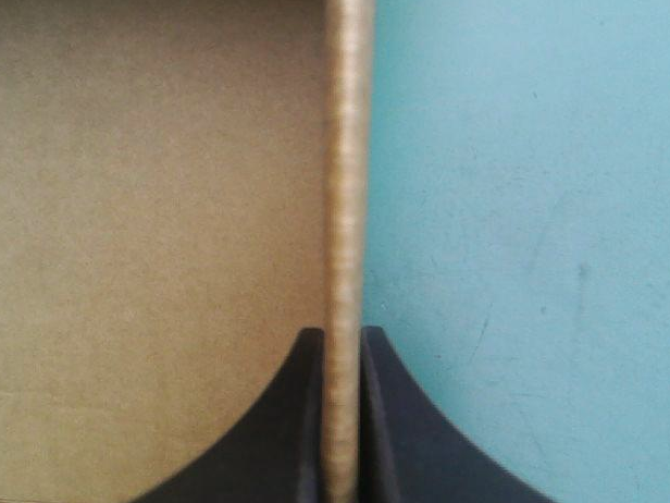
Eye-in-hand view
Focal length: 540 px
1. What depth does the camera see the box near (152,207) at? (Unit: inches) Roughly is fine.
7 inches
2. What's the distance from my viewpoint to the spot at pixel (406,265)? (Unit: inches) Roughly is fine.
15 inches
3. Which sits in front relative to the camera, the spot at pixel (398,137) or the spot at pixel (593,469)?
the spot at pixel (593,469)
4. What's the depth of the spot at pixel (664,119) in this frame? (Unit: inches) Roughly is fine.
15 inches
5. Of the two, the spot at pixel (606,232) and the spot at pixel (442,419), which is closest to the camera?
the spot at pixel (442,419)
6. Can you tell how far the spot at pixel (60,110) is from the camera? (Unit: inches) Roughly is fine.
7 inches
